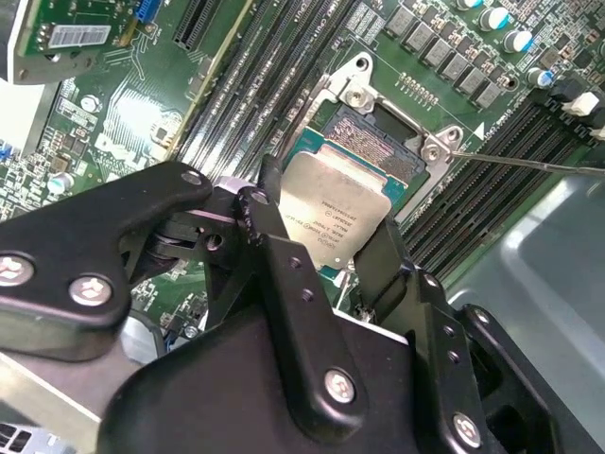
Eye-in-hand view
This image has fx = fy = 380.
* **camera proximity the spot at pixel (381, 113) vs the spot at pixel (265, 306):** the spot at pixel (265, 306)
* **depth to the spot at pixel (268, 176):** 13.2 cm
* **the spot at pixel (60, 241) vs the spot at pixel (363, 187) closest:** the spot at pixel (60, 241)
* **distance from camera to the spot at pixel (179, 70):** 16.6 cm
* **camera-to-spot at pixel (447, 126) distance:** 17.8 cm
